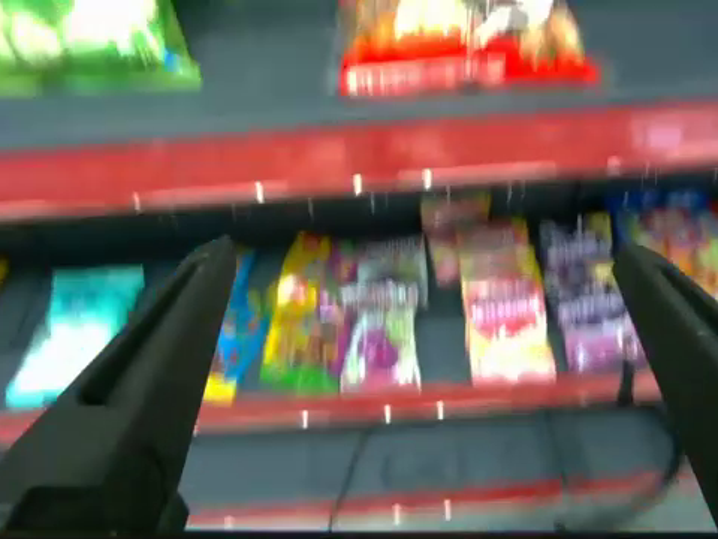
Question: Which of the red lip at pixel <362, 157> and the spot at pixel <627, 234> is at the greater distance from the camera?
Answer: The spot at pixel <627, 234> is deeper.

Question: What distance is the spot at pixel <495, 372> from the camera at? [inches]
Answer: Depth: 25.5 in.

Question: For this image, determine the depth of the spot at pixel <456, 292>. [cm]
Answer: Maybe 72.6 cm.

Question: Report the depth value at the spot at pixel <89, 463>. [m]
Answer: Estimated at 0.070 m.

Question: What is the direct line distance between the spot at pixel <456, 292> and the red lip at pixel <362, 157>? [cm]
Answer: It comes to 43.7 cm.

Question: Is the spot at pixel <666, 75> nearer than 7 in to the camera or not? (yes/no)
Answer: No

